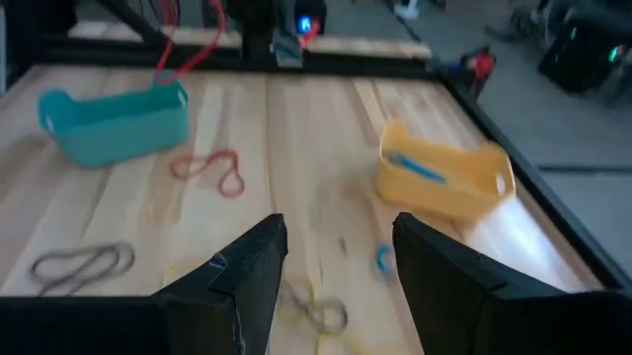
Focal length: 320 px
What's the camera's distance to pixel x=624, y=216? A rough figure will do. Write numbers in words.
One hundred seventy-two centimetres.

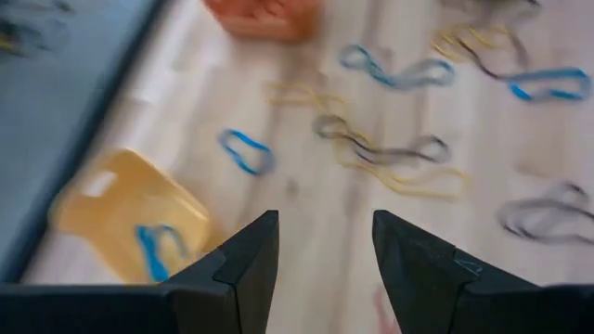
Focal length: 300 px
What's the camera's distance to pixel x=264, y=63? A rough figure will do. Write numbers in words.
Forty centimetres.

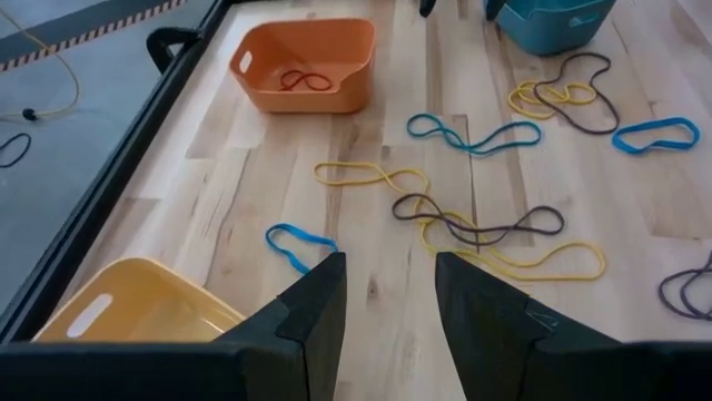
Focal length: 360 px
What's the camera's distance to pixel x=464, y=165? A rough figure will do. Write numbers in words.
Thirty-four centimetres.

